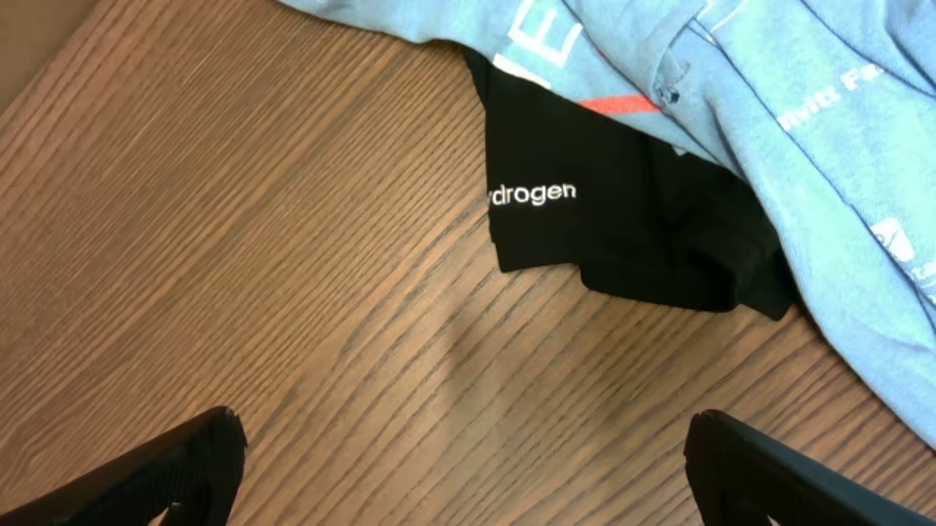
Measure the sideways offset of the black garment at x=625, y=209 from the jaws. [mm]
Right 72mm.
What's the depth to the black garment at x=625, y=209 (mm)?
214mm.
How much do I need to move up or down, in my own frame, to center the gripper on the black garment at x=625, y=209 (mm)?
Up 3mm.
